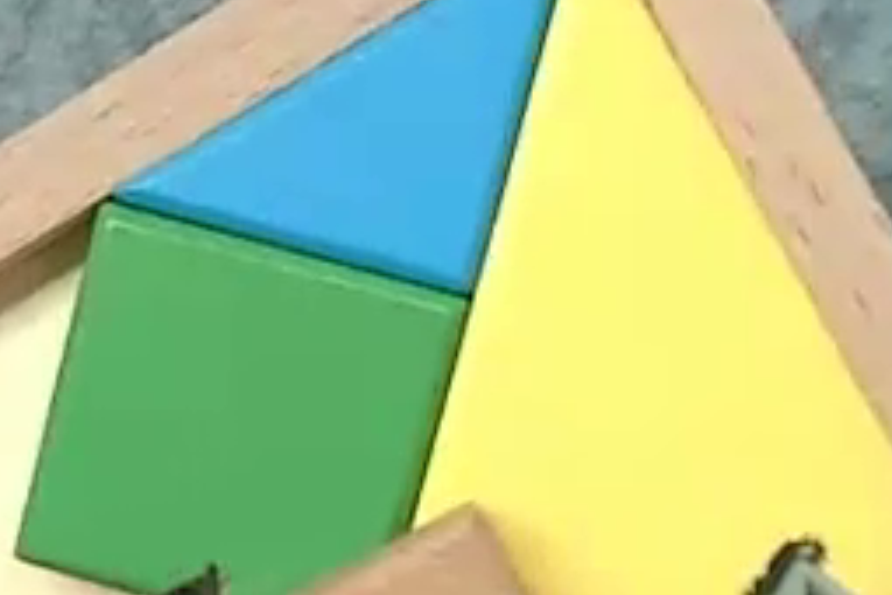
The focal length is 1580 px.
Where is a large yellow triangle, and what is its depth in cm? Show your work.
Pixel: (666, 358)
Endpoints: (518, 564), (849, 375)
Size in pixels = √((849 - 518)² + (564 - 375)²) = 381 px
True size ≈ 3.4 cm
Distance from the camera = focal length × true size / size in pixels = 1580 × 3.4 / 381 = 14.1 cm
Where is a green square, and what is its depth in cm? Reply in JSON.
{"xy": [243, 411], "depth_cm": 14.6}
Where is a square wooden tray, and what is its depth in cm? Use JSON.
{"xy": [75, 155], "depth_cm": 14.7}
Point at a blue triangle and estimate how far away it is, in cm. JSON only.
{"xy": [372, 134], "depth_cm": 14.3}
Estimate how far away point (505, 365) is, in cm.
14.3
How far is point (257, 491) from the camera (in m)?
0.146
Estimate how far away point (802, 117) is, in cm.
14.0
